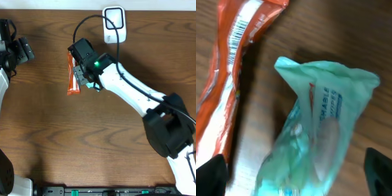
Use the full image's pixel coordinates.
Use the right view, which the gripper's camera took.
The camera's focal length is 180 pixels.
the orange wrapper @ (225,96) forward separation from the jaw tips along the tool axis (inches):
1.8
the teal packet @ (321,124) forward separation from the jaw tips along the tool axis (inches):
1.2
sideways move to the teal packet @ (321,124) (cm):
right by 2.0
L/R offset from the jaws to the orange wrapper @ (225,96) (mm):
left by 46
